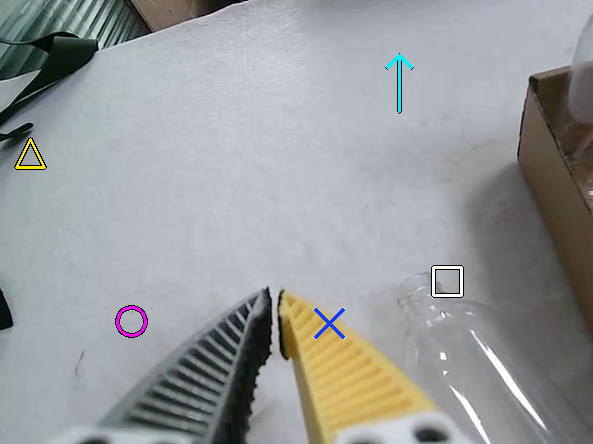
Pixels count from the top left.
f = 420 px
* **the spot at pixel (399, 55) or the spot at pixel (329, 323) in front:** the spot at pixel (329, 323)
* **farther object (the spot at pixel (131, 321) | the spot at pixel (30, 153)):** the spot at pixel (30, 153)
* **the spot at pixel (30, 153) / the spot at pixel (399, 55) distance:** 13.9 inches
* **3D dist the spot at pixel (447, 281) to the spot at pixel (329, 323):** 3.9 inches
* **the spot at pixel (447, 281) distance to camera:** 7.7 inches
